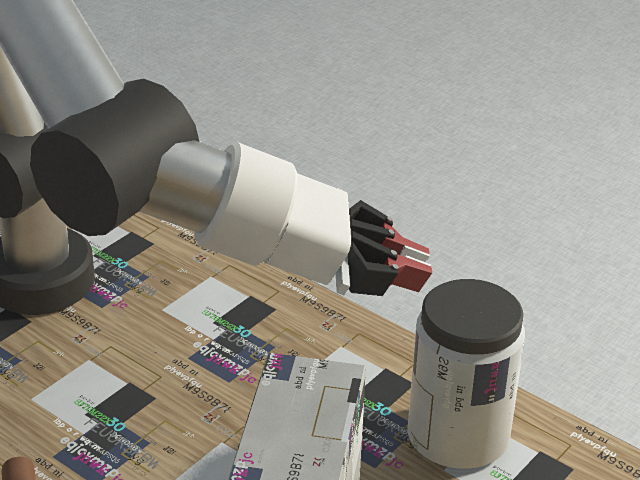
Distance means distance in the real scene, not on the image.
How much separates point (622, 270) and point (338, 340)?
1.350m

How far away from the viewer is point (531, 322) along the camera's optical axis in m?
2.297

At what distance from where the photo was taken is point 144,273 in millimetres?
1255

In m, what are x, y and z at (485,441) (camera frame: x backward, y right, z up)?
(-1.037, 0.129, -0.157)

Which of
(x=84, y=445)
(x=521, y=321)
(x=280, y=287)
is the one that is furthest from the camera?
(x=280, y=287)

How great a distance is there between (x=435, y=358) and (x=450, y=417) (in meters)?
0.054

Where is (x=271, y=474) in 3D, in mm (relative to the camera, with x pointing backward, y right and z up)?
(-785, -29, -138)

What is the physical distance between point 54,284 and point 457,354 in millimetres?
393

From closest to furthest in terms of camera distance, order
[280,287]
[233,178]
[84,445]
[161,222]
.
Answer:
1. [233,178]
2. [84,445]
3. [280,287]
4. [161,222]

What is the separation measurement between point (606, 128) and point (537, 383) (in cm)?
84.4

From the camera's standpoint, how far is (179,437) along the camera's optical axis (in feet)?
3.544

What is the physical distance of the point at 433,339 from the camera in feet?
3.270

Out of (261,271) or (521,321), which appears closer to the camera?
(521,321)

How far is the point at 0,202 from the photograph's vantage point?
113.8 centimetres

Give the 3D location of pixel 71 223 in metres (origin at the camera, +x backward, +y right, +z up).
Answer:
(-0.873, -0.163, 0.011)

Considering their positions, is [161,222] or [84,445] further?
[161,222]

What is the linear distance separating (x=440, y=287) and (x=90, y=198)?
30.5 centimetres

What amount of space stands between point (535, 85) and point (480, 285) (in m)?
2.006

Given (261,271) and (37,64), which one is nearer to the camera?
(37,64)

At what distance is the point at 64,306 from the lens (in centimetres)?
120.3

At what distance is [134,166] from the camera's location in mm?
841

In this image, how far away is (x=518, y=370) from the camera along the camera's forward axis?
3.351 ft

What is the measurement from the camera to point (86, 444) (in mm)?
1072
